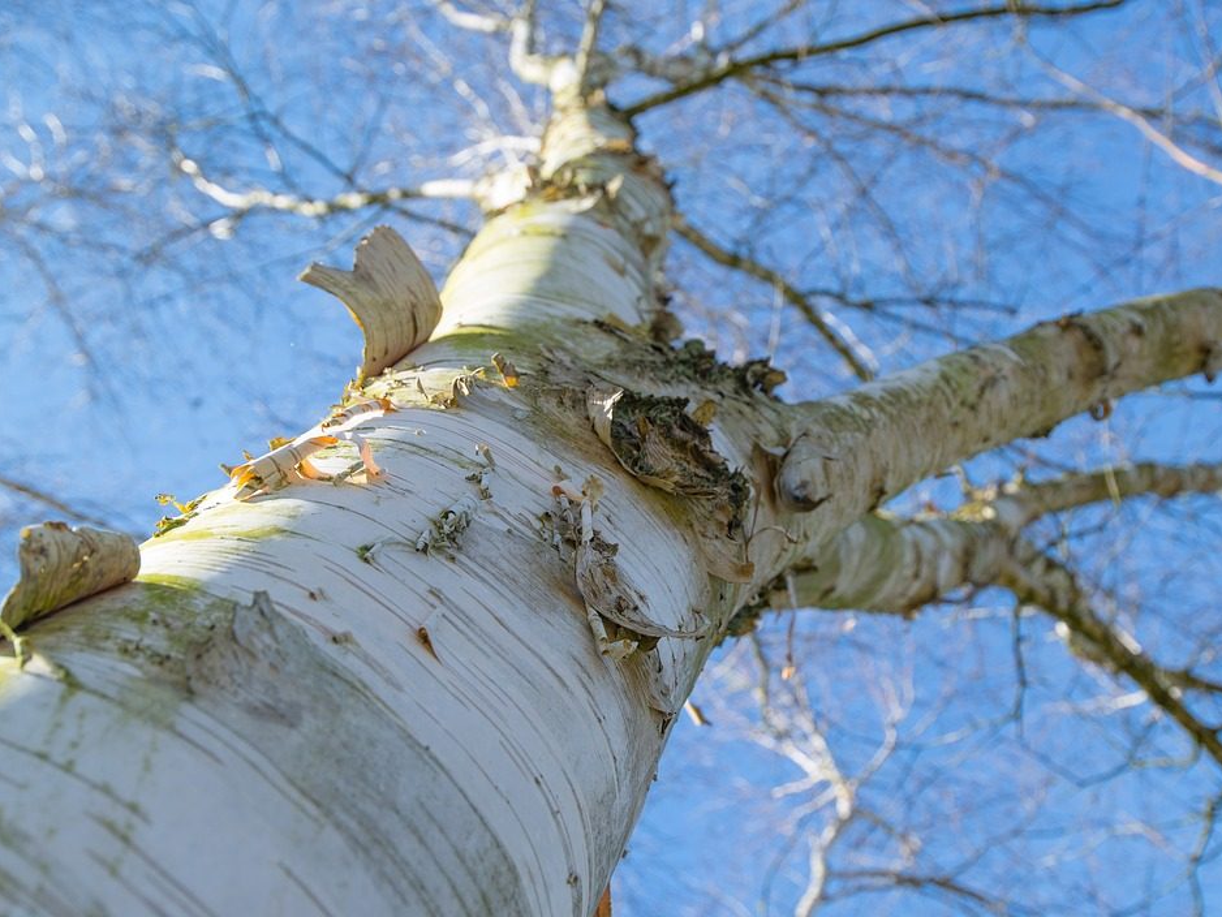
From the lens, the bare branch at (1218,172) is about 1.2 m away.
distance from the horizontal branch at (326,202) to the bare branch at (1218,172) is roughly 0.9 m
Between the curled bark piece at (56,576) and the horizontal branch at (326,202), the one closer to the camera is the curled bark piece.
